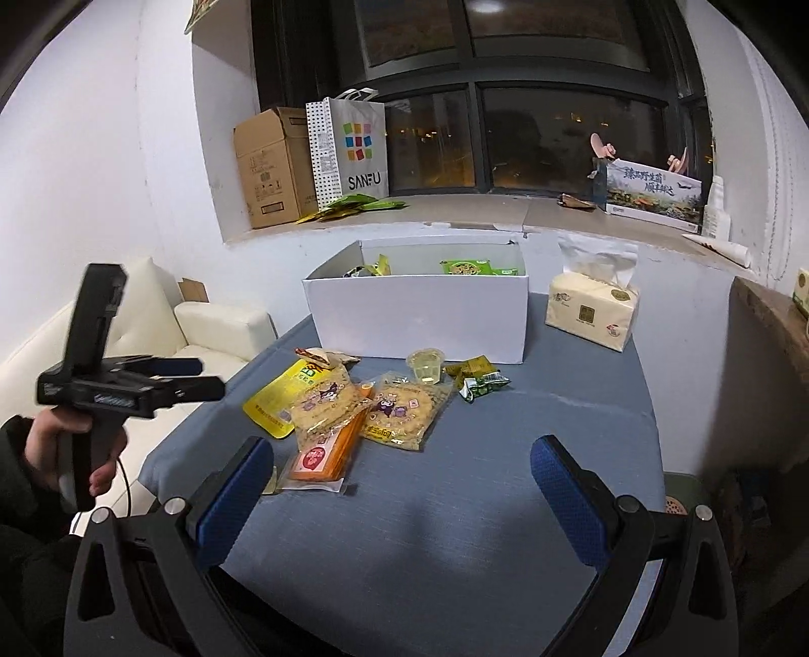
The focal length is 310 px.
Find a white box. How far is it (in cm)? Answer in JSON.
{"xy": [420, 319], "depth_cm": 37.5}
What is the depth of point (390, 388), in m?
0.349
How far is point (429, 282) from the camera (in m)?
0.344
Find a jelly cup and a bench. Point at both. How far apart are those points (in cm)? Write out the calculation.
Jelly cup: at (426, 365), depth ≈ 36.7 cm
Bench: at (506, 480), depth ≈ 24.6 cm
Gap across the image ≈ 11.5 cm
Depth gap = 36.7 − 24.6 = 12.1 cm
Total distance = √(gap across the image² + depth gap²) = √(11.5² + 12.1²) = 16.7 cm
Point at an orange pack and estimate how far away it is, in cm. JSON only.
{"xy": [324, 455], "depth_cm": 26.7}
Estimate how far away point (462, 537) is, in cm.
20.8
